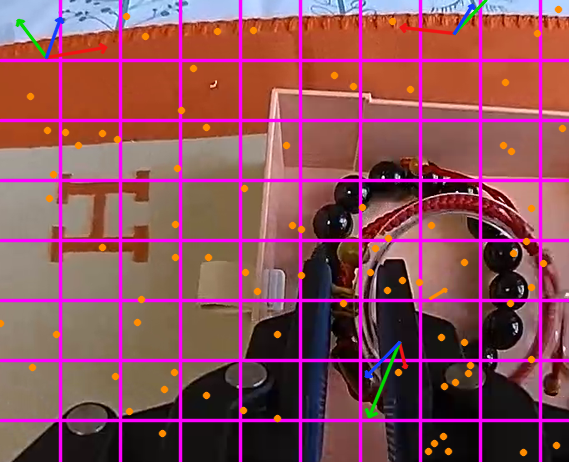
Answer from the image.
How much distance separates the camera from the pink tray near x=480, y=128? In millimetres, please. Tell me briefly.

Looks like 182 millimeters.

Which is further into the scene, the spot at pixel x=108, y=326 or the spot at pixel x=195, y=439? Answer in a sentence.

The spot at pixel x=108, y=326 is further away.

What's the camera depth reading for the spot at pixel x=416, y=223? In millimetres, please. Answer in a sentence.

That's 201 millimeters.

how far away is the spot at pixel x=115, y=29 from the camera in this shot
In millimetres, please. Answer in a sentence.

The camera is 263 millimeters from the spot at pixel x=115, y=29.

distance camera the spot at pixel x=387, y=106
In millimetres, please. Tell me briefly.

Estimated at 176 millimeters.

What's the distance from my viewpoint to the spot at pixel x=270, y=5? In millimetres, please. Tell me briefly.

Approximately 268 millimeters.

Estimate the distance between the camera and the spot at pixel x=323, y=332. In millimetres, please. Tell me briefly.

Depth: 97 millimeters.

